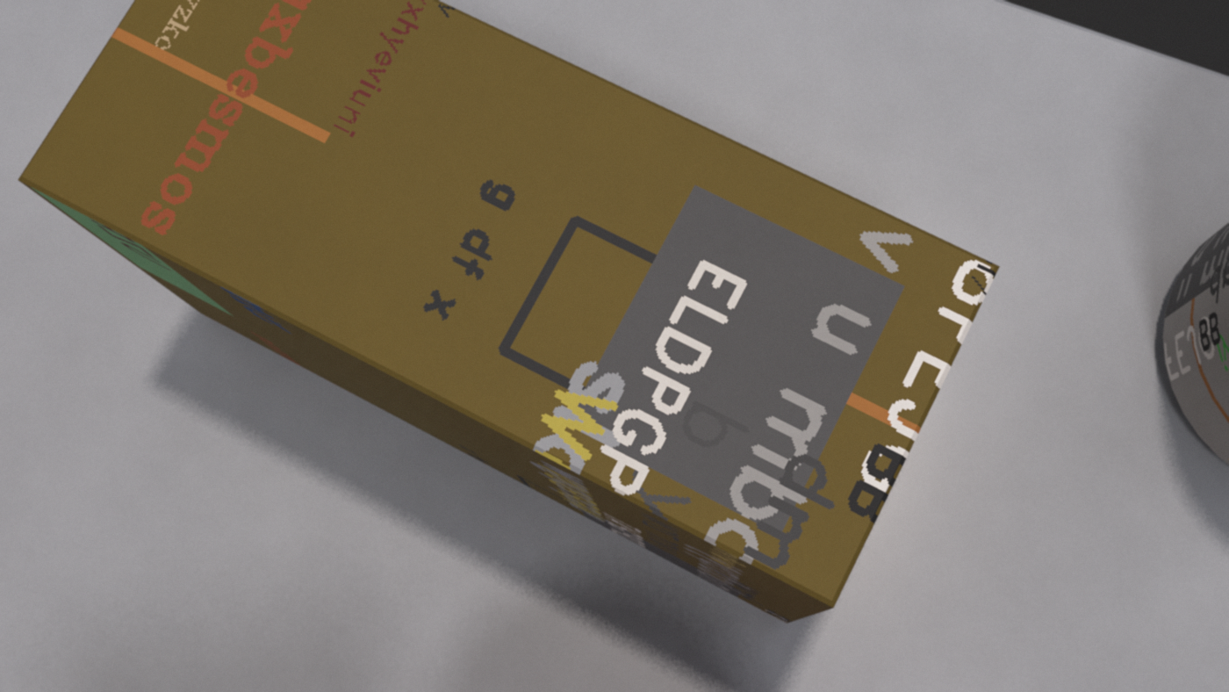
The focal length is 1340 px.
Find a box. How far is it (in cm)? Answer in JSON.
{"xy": [528, 270], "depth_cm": 22.5}
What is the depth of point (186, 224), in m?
0.23
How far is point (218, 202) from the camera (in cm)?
23.0
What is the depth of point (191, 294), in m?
0.28
